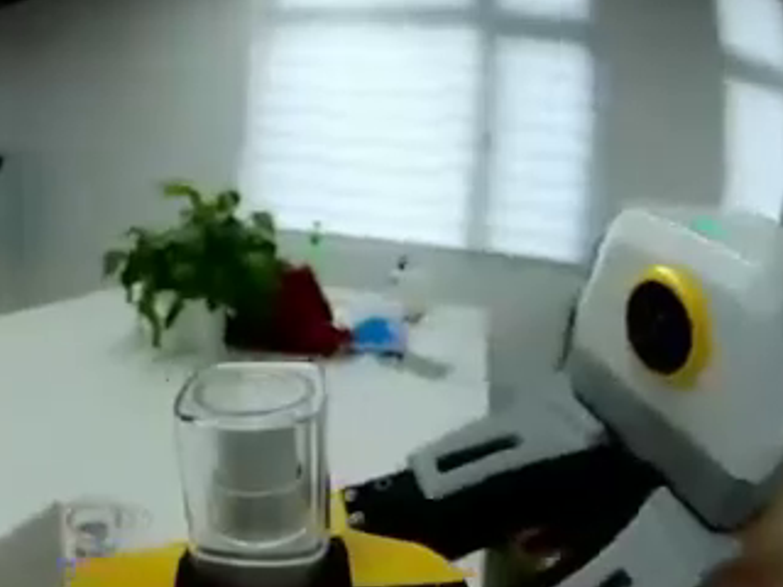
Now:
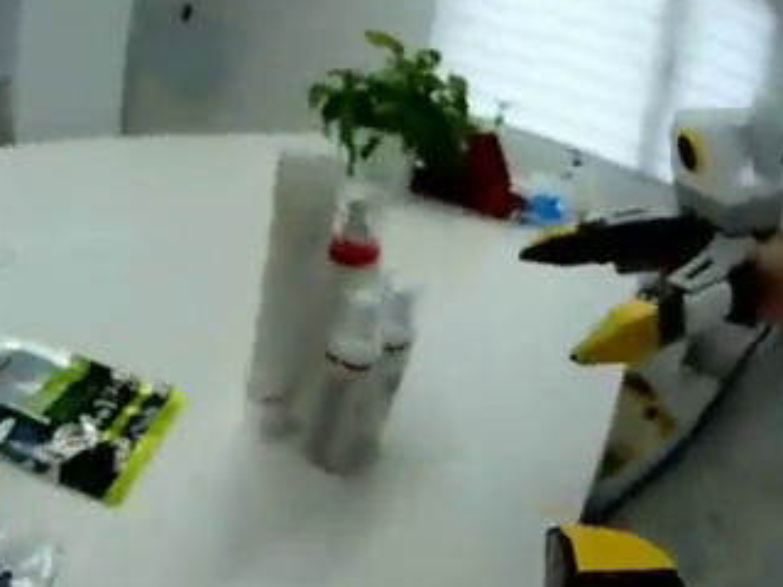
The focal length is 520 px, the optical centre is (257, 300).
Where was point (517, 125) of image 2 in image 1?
[337, 231]
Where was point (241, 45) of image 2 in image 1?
[55, 191]
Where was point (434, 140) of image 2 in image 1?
[241, 289]
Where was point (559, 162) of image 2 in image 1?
[384, 267]
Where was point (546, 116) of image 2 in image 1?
[366, 217]
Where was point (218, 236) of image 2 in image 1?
[14, 475]
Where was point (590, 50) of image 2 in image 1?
[406, 140]
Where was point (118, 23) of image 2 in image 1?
out of view
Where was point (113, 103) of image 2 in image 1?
out of view
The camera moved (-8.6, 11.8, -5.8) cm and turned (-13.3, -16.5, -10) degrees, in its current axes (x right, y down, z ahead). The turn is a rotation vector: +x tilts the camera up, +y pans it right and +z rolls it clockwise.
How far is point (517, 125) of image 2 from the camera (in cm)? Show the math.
In image 1: (337, 231)
Lens distortion: too large to triangulate
Depth: about 217.4 cm
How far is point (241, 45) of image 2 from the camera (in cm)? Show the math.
In image 1: (55, 191)
Lens distortion: too large to triangulate
Depth: about 308.5 cm
